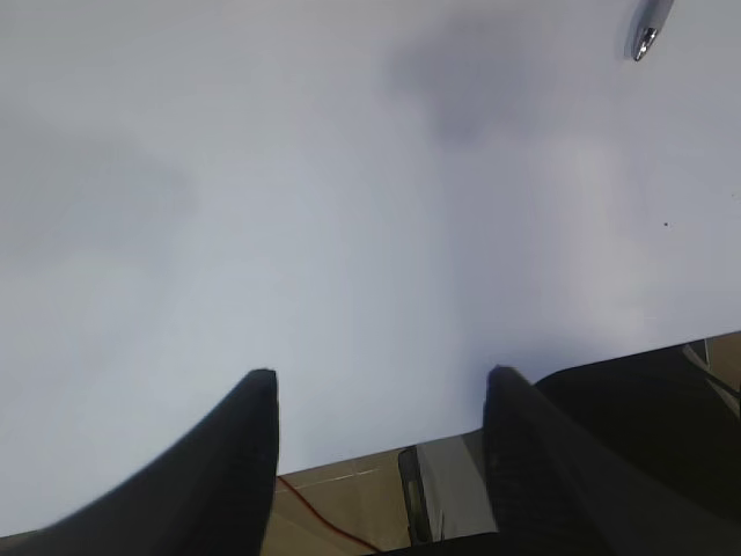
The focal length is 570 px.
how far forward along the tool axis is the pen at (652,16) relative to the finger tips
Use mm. 228 millimetres
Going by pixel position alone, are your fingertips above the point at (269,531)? Yes
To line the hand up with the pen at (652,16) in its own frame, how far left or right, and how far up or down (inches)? Right 5.7 inches; up 3.3 inches
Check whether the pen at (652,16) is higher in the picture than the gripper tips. Yes
